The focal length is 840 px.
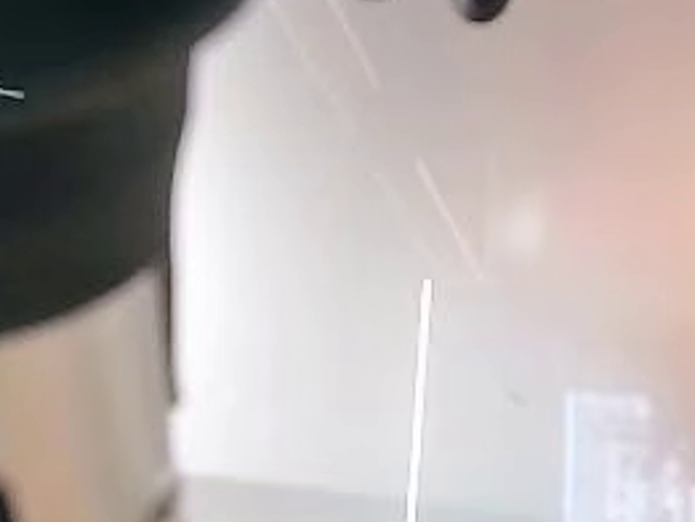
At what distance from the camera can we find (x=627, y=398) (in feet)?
1.653

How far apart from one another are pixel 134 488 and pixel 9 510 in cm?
1.2

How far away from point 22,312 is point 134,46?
0.024 meters

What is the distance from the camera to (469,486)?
518 mm

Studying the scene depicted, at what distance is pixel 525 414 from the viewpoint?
1.703 feet

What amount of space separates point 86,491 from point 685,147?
0.522 metres

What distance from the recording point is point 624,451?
49.7cm

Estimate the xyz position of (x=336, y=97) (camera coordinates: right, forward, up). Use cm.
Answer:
(-0.8, 62.5, 12.4)

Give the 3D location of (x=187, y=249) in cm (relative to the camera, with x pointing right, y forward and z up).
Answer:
(-11.8, 62.5, 1.0)

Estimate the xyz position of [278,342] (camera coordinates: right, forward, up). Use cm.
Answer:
(-4.7, 58.2, -5.5)

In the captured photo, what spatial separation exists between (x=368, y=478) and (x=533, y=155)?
237 mm

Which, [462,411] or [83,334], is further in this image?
[462,411]

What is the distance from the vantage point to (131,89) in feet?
0.207

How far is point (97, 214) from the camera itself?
68 millimetres

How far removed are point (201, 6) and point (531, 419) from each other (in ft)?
1.589

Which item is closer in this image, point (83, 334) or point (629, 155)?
point (83, 334)

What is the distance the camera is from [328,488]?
0.544 meters

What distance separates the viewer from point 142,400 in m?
0.084

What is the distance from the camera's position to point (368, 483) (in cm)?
53.7

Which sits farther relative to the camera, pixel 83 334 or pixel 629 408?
pixel 629 408

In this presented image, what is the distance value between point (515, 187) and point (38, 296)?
20.26 inches
